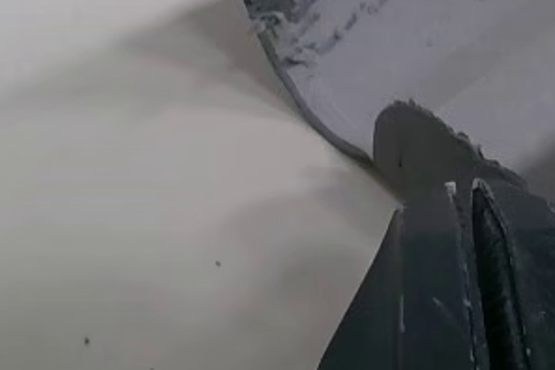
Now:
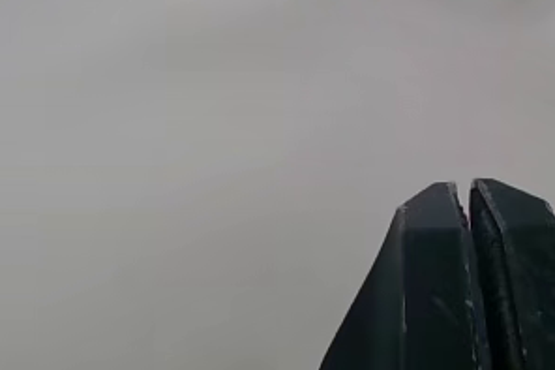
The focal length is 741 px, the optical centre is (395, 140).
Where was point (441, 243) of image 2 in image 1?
on the gripper
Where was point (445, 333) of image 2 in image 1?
on the gripper
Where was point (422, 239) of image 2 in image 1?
on the gripper
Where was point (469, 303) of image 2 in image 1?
on the gripper
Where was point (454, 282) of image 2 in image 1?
on the gripper
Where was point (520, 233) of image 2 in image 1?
on the gripper
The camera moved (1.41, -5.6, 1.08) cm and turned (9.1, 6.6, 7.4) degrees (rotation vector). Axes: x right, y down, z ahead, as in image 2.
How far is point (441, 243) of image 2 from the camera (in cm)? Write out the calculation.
Match in image 1: it moves with the camera, so can't triangulate
Depth ≈ 7.5 cm
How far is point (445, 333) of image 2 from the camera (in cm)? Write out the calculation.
Match in image 1: it moves with the camera, so can't triangulate
Depth ≈ 6.5 cm
